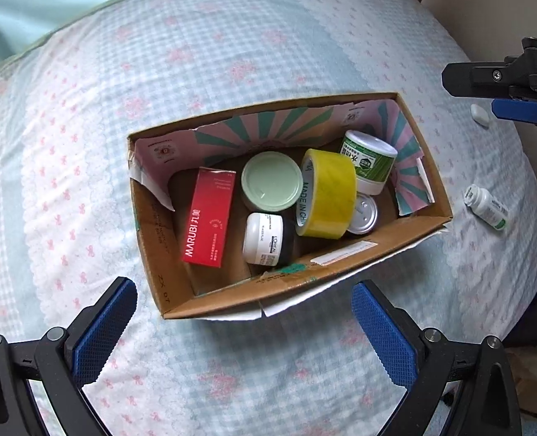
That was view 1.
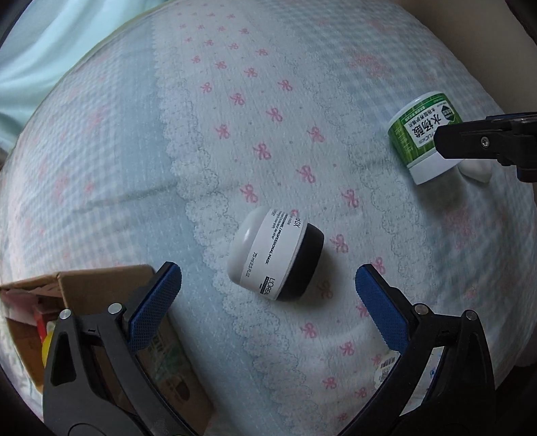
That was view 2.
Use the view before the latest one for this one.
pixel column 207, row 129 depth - 23.0 centimetres.
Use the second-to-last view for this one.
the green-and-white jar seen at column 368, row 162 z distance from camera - 26.1 centimetres.
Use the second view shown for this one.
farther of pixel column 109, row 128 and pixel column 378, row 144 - Pixel column 109, row 128.
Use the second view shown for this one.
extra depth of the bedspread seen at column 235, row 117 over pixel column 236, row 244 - 5.7 centimetres.
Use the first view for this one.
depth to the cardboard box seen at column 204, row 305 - 19.6 centimetres.
